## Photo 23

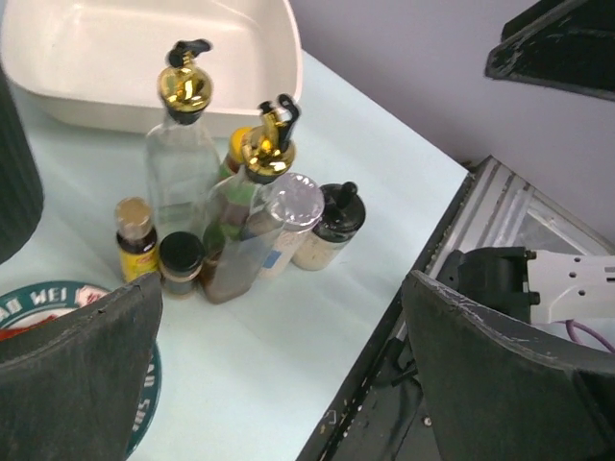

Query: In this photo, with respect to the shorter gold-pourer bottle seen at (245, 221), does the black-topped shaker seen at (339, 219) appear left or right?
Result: right
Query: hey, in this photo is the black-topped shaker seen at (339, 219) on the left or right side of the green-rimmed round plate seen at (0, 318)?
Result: right
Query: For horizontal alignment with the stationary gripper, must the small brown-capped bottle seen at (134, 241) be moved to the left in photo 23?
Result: no
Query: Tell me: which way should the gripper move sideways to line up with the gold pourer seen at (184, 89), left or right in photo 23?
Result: left
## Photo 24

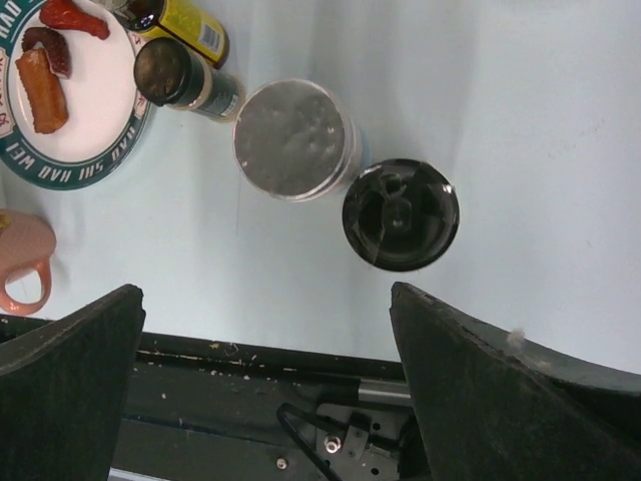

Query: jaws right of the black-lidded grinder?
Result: no
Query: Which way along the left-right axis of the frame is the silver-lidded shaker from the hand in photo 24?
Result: right
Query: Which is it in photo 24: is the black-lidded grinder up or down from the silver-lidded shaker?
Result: down
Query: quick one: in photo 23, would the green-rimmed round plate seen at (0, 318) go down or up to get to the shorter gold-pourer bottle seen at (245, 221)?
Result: up
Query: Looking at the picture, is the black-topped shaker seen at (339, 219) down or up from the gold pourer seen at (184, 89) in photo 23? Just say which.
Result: down
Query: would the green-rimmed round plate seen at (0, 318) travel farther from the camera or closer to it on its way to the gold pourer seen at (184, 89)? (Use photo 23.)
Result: closer
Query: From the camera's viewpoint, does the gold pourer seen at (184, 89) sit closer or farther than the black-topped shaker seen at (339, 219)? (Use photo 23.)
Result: closer
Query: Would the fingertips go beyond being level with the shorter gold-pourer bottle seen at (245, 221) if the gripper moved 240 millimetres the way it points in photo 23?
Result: yes
